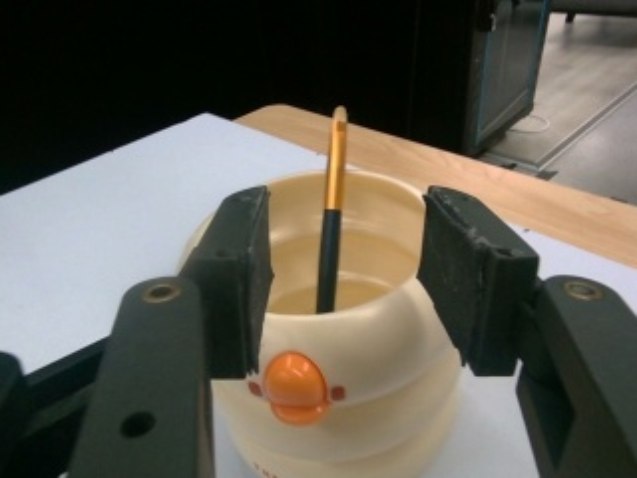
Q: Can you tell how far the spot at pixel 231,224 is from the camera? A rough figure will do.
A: About 9 centimetres from the camera.
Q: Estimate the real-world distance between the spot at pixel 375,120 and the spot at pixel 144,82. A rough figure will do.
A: About 83 centimetres apart.
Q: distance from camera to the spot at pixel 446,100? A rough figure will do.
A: 143 centimetres.
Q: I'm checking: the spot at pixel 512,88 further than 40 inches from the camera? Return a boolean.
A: True
